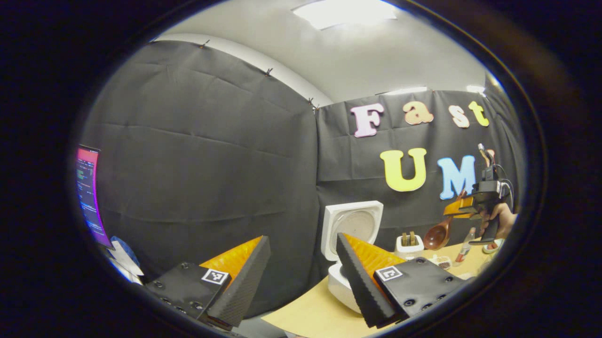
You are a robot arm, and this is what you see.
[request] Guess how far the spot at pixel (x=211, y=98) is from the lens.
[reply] About 22.1 inches.
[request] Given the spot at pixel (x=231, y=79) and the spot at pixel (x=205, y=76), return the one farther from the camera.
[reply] The spot at pixel (x=231, y=79).
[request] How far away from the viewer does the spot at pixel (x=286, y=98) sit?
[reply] About 42.0 inches.
